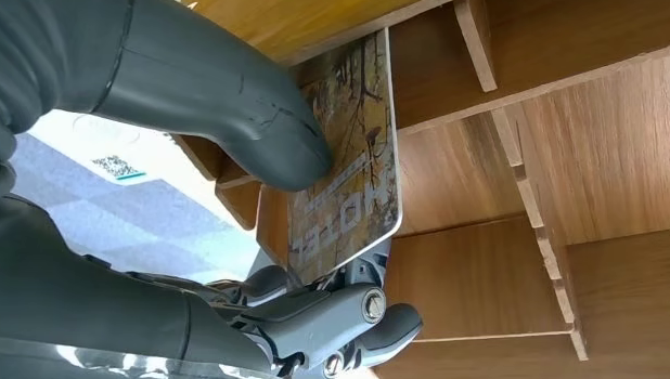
Let me know the depth of the surface at x=660, y=348. Use a full sentence. In this image, the depth of the surface at x=660, y=348 is roughly 18.5 cm.
Tell me which of the surface at x=162, y=252 and the surface at x=630, y=222 sits nearer to the lens. Use a full sentence. Comparing the surface at x=162, y=252 with the surface at x=630, y=222, the nearer to the camera is the surface at x=630, y=222.
Along the viewing direction, how far away is the surface at x=618, y=370? Use a full sentence. In camera coordinates, the surface at x=618, y=370 has a depth of 18.8 cm.
The surface at x=152, y=222 vs the surface at x=628, y=180: is the first one farther from the camera? yes
How much distance separates the camera from the surface at x=600, y=252? Use a full sentence. The estimated depth of the surface at x=600, y=252 from the camera is 21.2 cm.
What is the true 3D distance from the surface at x=162, y=252 to the surface at x=660, y=348? Use a full sentence. The Euclidean distance from the surface at x=162, y=252 to the surface at x=660, y=348 measures 268.4 cm.
Q: distance between the surface at x=618, y=370 and the surface at x=600, y=252? Use a full sentence. The straight-line distance between the surface at x=618, y=370 and the surface at x=600, y=252 is 5.2 cm.
